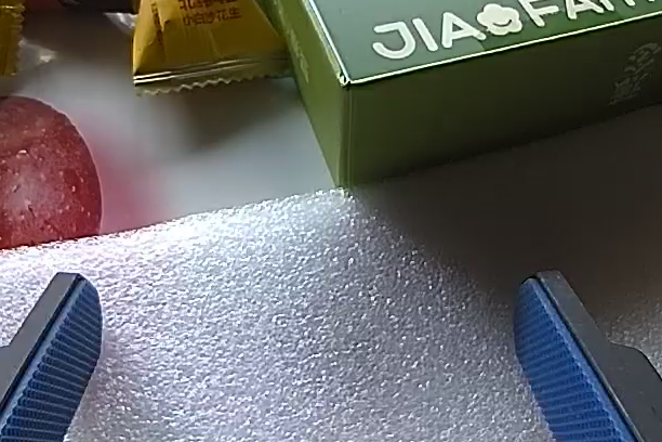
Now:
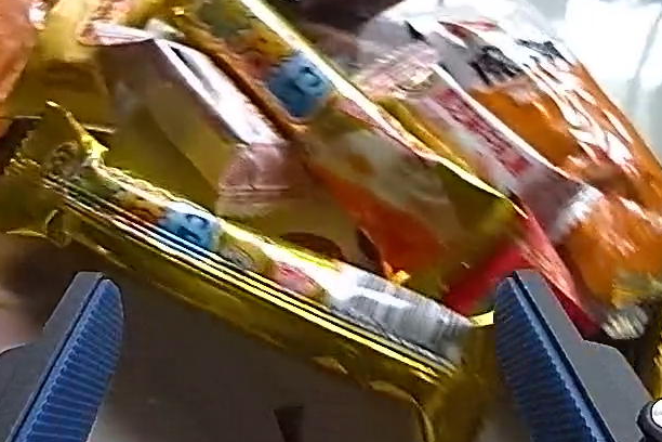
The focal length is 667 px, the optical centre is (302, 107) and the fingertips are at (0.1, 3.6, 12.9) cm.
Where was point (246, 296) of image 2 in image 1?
out of view
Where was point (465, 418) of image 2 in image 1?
[5, 37]
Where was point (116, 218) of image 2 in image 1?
out of view
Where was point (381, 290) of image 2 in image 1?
out of view
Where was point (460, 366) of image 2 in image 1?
out of view
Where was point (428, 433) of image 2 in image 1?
out of view
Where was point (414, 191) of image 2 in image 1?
out of view
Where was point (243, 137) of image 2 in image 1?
out of view
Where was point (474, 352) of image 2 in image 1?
out of view
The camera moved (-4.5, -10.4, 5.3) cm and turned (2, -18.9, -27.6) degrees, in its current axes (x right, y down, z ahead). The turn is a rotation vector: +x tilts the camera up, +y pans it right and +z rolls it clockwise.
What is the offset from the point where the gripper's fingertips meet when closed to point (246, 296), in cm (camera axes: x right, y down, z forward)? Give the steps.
Match in image 1: out of view, so can't triangulate
Depth by eye ~ 13.4 cm
Right of the camera = (x - centre x) * depth / focal length = (246 - 302) * 13.4 / 667 = -1.1 cm
Down from the camera = (y - centre y) * depth / focal length = (296 - 107) * 13.4 / 667 = 3.8 cm
From the fingertips = (right, down, depth) - fingertips = (-1.1, 3.8, 13.4) - (0.1, 3.6, 12.9) = (-1.2, 0.2, 0.5) cm
Between the fingers? yes
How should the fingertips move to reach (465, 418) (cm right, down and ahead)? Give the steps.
Match in image 1: (5, 37)
Lens distortion: too large to triangulate
Depth by eye ~ 13.1 cm
Right of the camera ~ 3.6 cm
Down from the camera ~ 6.8 cm
From the fingertips = (right, down, depth) - fingertips = (3.6, 6.8, 13.1) - (0.1, 3.6, 12.9) = (3.5, 3.2, 0.2) cm
Between the fingers? no
